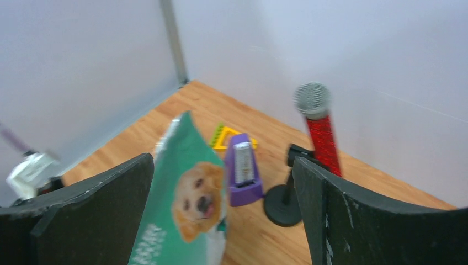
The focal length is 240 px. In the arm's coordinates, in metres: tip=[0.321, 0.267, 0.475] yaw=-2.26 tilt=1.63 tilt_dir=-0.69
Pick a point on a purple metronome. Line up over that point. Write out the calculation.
Purple metronome: pixel (244, 181)
Going straight down, the gripper lands: below the image
Error right in the image ≈ 0.021 m
Error up in the image ≈ 0.215 m
Image right, in the arm's axes = (cos(yaw), sin(yaw)) = (cos(-2.26), sin(-2.26)) = (-0.636, -0.772)
Image up, in the arm's axes = (-sin(yaw), cos(yaw)) = (0.772, -0.636)
Move = error right · image right + error up · image up = 0.021 · (-0.636, -0.772) + 0.215 · (0.772, -0.636) = (0.153, -0.153) m
New position = tip + move = (0.321, 0.267) + (0.153, -0.153) = (0.474, 0.114) m
Distance to move = √(0.153² + (-0.153)²) = 0.216 m
Lined up before the move (within 0.02 m)? 0.216 ≥ 0.02, so no
